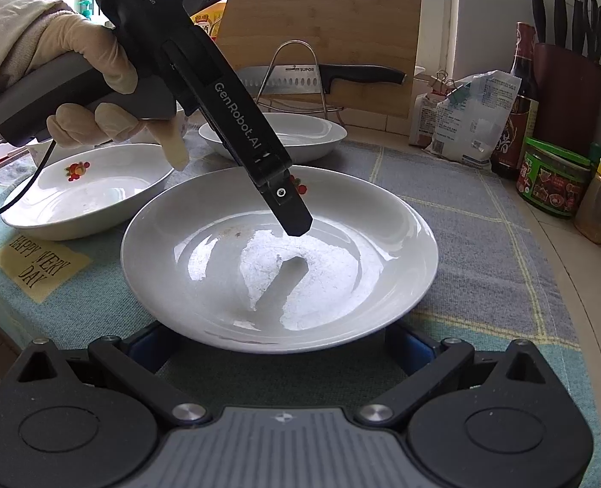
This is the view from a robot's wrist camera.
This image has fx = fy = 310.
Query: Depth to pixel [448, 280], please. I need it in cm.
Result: approx. 19.3cm
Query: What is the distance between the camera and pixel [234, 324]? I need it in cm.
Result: approx. 13.6cm
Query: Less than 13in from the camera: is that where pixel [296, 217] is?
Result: yep
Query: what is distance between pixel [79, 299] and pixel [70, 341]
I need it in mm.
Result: approx. 33mm
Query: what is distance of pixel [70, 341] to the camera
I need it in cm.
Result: approx. 13.1cm
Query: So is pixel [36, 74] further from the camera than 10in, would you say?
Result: nope
